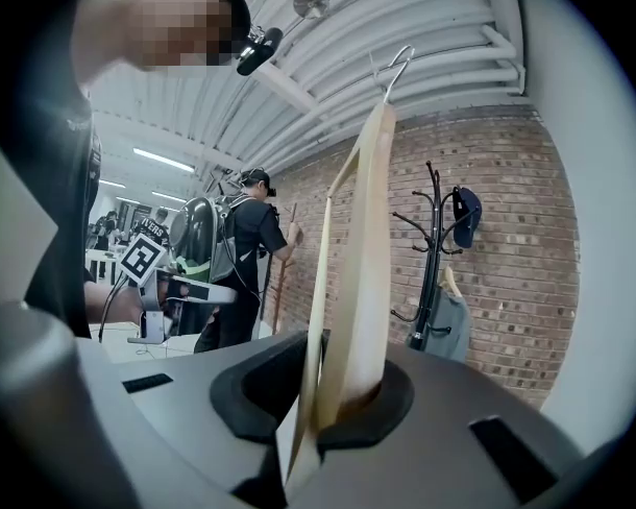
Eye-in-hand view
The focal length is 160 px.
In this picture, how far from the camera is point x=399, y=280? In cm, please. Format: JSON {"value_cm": 94}
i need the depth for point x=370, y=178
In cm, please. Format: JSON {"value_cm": 8}
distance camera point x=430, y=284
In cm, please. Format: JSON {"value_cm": 58}
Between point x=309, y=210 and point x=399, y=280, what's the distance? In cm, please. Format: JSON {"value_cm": 113}
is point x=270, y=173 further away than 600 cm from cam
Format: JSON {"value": false}
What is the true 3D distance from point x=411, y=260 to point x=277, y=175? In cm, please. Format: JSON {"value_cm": 225}
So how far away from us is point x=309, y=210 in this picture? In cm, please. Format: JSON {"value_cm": 163}
